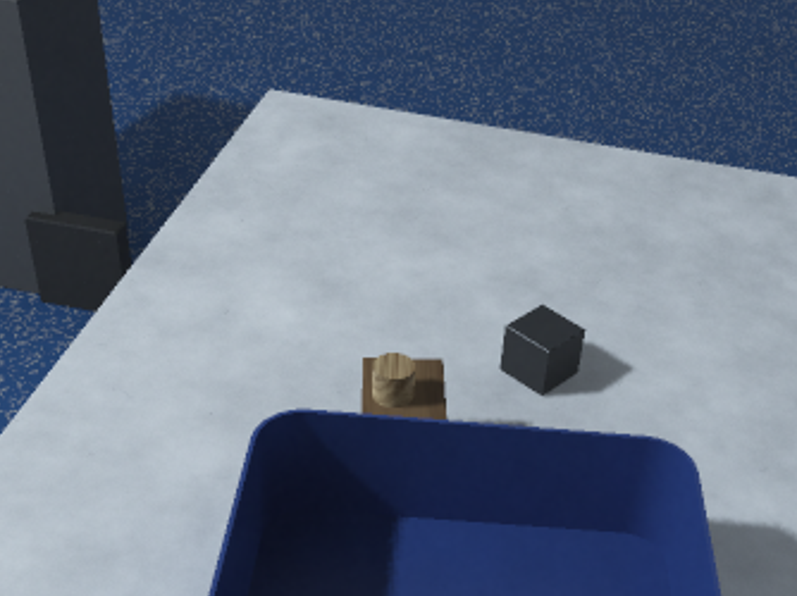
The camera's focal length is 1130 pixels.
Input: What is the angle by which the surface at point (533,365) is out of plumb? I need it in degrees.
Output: 1
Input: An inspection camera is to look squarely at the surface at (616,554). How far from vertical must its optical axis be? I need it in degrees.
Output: 0
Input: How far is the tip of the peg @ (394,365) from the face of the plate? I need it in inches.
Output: 0.9
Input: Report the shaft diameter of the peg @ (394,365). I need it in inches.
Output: 1.0
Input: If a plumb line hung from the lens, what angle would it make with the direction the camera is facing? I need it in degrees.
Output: 55
